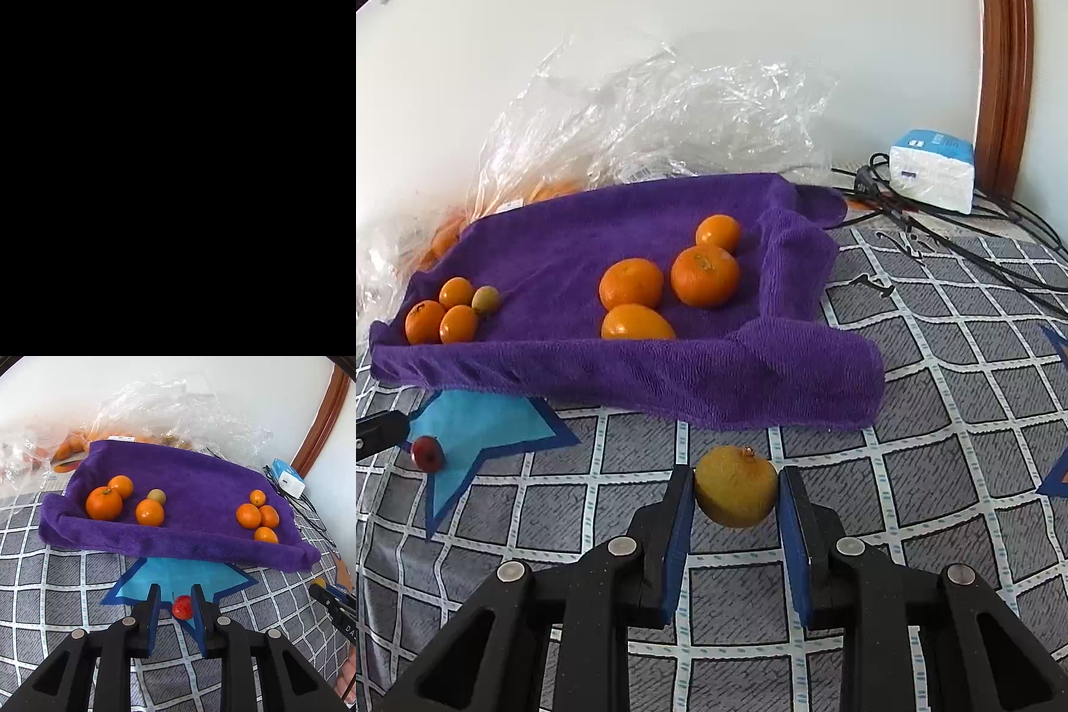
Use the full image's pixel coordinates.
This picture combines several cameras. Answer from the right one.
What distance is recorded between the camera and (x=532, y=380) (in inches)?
7.45

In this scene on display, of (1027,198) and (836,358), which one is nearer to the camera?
(836,358)

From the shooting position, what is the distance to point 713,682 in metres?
0.094

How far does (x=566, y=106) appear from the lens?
0.342 metres

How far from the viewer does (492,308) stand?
258mm

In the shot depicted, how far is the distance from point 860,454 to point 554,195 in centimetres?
39.4

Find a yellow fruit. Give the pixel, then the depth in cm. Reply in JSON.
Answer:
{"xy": [736, 493], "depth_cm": 10.2}

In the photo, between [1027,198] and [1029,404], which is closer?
[1029,404]

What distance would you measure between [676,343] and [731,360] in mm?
26

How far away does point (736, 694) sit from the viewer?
8.9cm

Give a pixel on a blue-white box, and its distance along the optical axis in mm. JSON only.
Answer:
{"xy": [933, 169], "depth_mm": 279}

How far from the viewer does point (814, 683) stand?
0.286 feet

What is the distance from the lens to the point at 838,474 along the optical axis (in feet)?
0.469

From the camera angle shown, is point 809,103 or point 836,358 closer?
point 836,358

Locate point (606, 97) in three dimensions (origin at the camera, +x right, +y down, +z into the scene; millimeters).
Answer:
(-128, -304, 342)

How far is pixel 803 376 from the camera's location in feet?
0.484

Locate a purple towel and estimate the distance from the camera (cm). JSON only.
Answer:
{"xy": [609, 244], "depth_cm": 30.1}

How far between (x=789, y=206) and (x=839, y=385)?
0.544 feet

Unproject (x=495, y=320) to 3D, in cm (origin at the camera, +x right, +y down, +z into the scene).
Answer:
(-17.1, -3.0, 25.6)

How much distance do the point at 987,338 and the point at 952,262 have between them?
91 millimetres

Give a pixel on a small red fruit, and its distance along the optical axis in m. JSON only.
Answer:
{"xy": [428, 453], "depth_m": 0.167}
